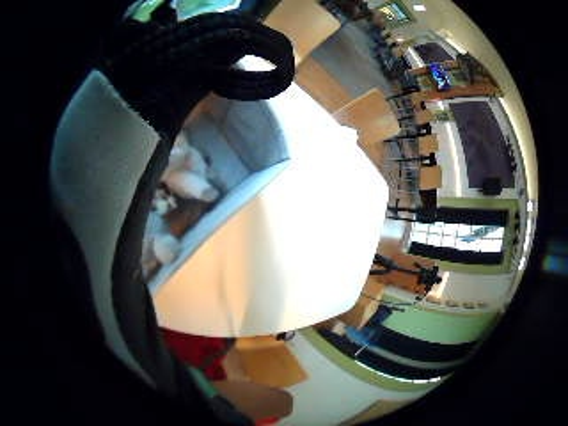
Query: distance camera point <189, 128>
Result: Point <189, 128> is at a depth of 20.0 centimeters.
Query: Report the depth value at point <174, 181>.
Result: The z-distance from the camera to point <174, 181> is 18.2 centimeters.
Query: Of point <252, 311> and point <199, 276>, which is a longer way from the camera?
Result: Measured from the camera, the farther of point <252, 311> and point <199, 276> is point <252, 311>.
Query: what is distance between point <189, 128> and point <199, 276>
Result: A straight line from point <189, 128> to point <199, 276> would be 30.3 centimeters long.
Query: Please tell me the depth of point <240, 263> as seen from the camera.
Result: The distance between the camera and point <240, 263> comes out to 27.7 centimeters.
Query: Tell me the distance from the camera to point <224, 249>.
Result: Point <224, 249> is at a depth of 25.8 centimeters.
